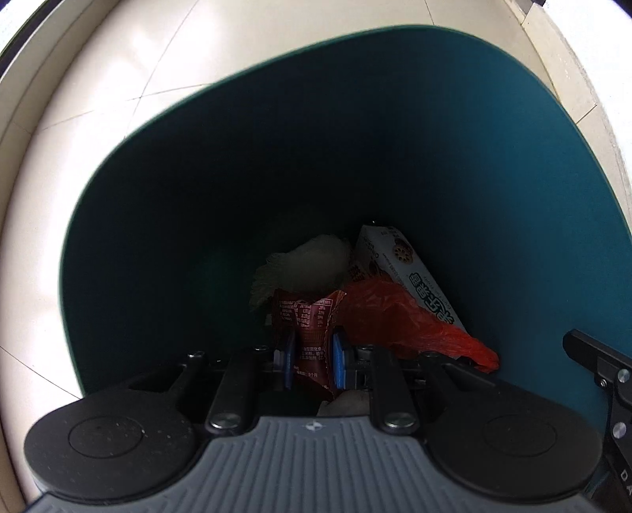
Prompt: The spot at (362, 264) from the spot at (360, 321), distance?
Options: 18.7cm | 11.0cm
Response: 11.0cm

Prompt: how far the spot at (372, 254) from the spot at (143, 56)
Options: 128.2cm | 68.0cm | 36.1cm
Response: 68.0cm

Prompt: Give me the range from the camera to the spot at (360, 321).
Options: 10.7cm | 19.0cm
Response: 19.0cm

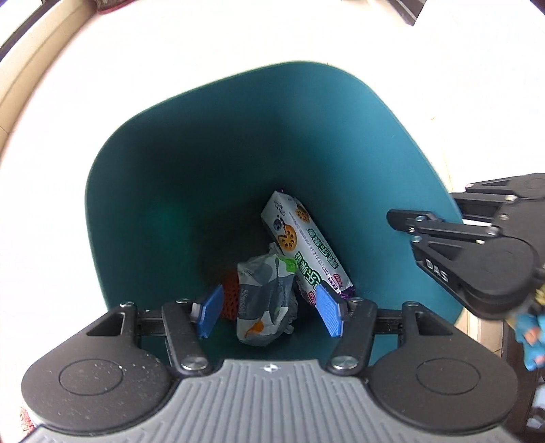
Prompt: The spot at (273, 266) from the spot at (293, 223), distance?
Options: 3.7cm | 9.7cm | 2.3cm | 6.0cm
Response: 6.0cm

Prompt: how far the spot at (373, 42) from the spot at (274, 230)
Options: 47.1cm | 74.8cm
Response: 74.8cm

Prompt: Give me the range from the camera to the spot at (273, 266).
Options: 151.5cm | 14.2cm | 31.3cm | 68.9cm
Response: 31.3cm

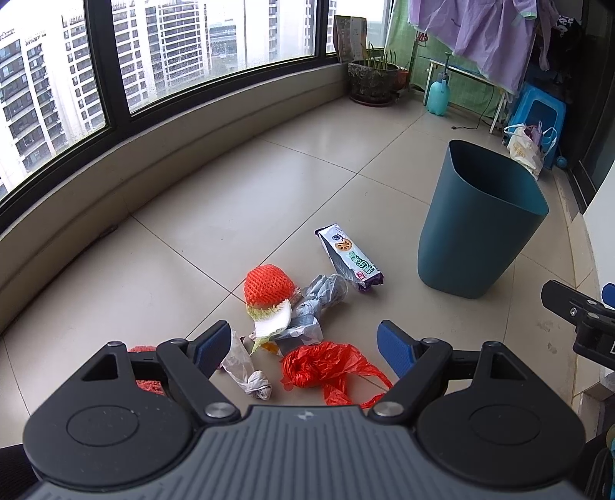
Prompt: The spot at (246, 128) from the spot at (291, 365), distance?
Options: 91.0cm | 177.2cm | 344.8cm
Response: 91.0cm

Prompt: how far the spot at (253, 394) from the spot at (497, 229)
Options: 103.6cm | 51.3cm
Response: 51.3cm

Prompt: Give me the range from the camera to the spot at (291, 365).
Options: 46.0cm | 26.0cm
Response: 46.0cm

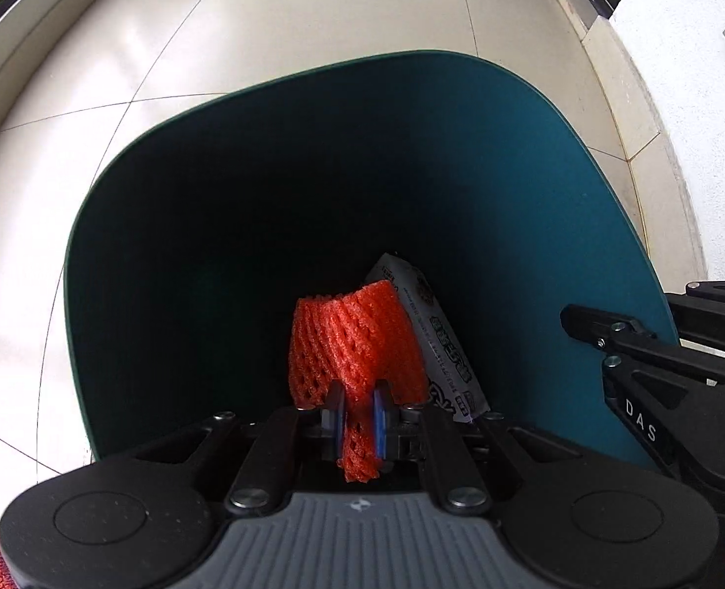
Prompt: The spot at (114, 130) from the spot at (473, 469), distance?
Options: 63.9cm | 134.1cm
Response: 63.9cm

Prompt: how far the spot at (598, 177) from the spot at (585, 178)
Response: 0.8cm

Prompt: Give me the range from the camera to the spot at (473, 469).
Options: 6.8cm | 4.2cm | 2.6cm
Response: 6.8cm

